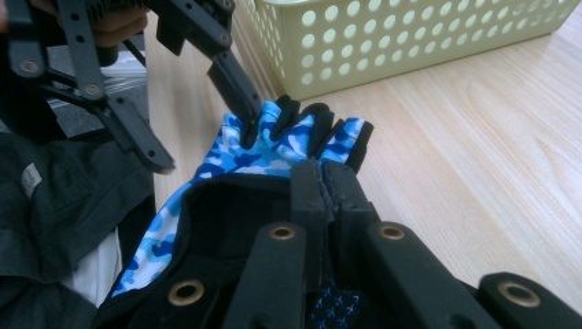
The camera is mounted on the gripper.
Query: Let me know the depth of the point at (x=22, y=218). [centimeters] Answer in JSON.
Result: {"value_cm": 25.5}
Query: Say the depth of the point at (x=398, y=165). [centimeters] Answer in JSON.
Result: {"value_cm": 19.9}
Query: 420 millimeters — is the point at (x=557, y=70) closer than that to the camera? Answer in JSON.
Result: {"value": true}
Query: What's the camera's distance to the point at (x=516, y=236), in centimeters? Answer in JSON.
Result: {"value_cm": 16.6}
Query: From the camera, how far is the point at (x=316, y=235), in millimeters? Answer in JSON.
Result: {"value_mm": 74}
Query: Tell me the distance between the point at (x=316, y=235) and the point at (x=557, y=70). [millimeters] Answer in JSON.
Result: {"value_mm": 292}
